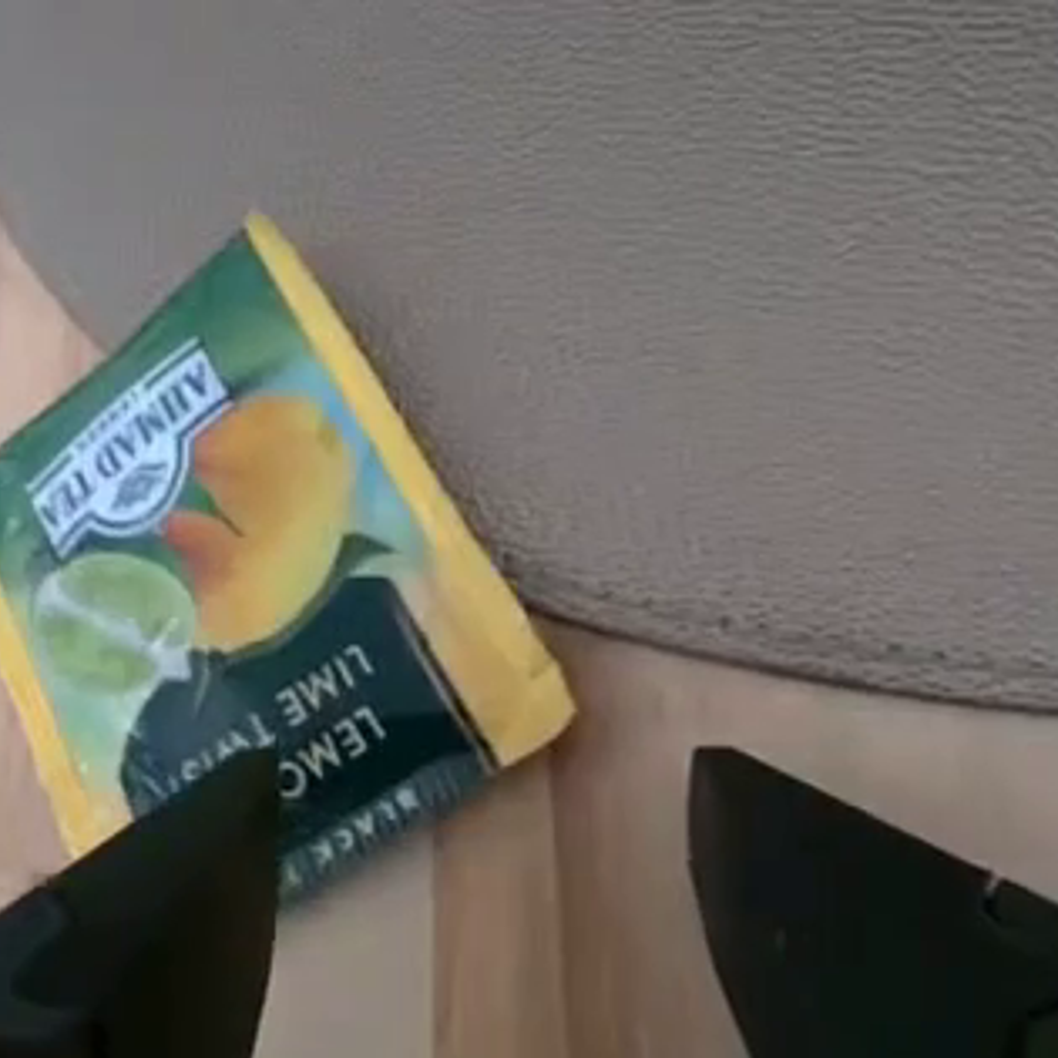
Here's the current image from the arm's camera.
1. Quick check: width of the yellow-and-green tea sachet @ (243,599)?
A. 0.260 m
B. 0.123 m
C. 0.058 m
C
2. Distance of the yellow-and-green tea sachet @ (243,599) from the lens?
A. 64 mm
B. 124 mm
B
